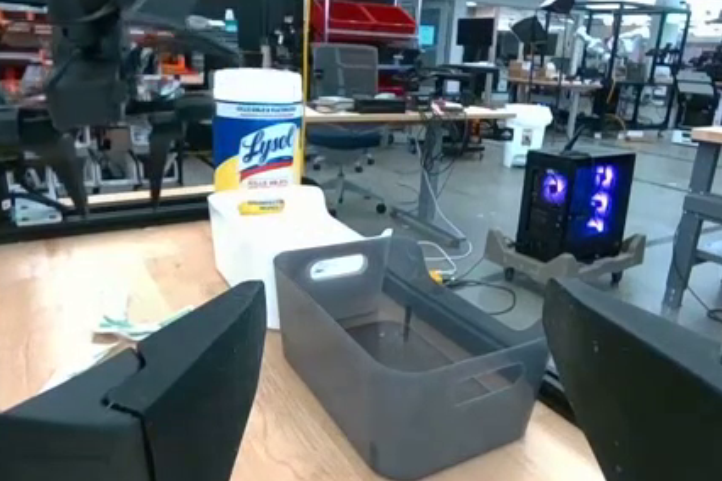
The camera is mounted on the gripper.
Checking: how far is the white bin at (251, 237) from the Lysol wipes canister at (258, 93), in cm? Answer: 18.0
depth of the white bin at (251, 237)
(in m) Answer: 0.546
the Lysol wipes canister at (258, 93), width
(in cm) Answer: 10.0
